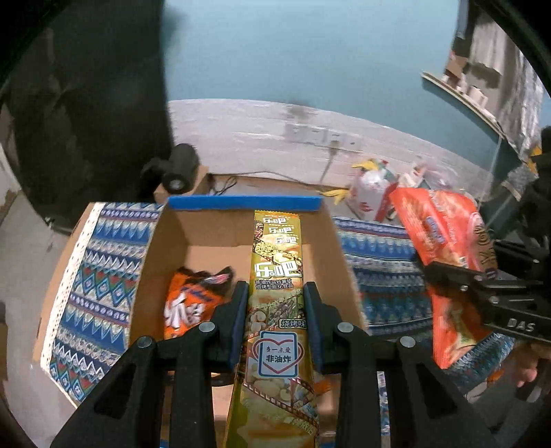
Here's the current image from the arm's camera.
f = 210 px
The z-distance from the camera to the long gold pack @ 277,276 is 12 cm.
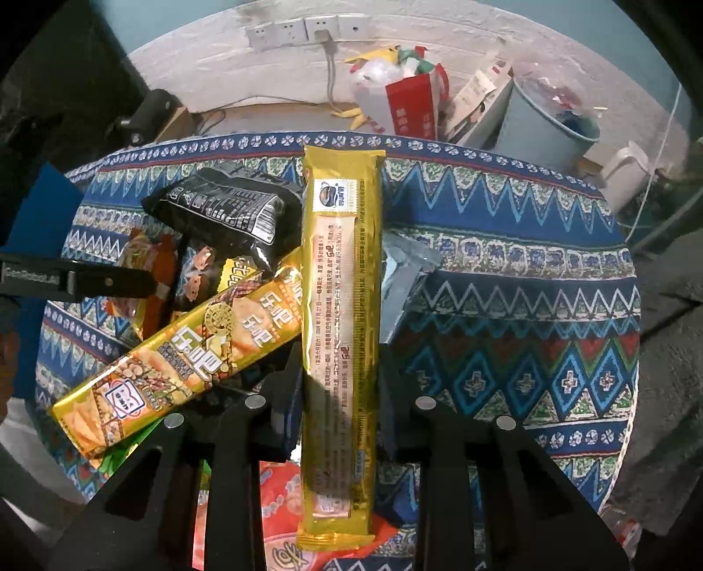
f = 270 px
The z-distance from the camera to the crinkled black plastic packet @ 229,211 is 13 cm.
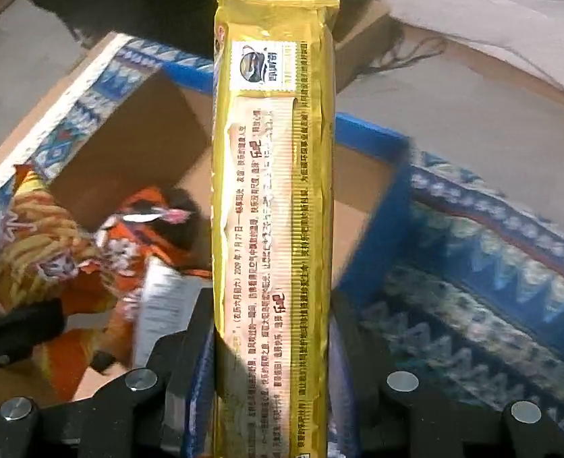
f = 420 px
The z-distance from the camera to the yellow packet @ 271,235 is 10 cm.
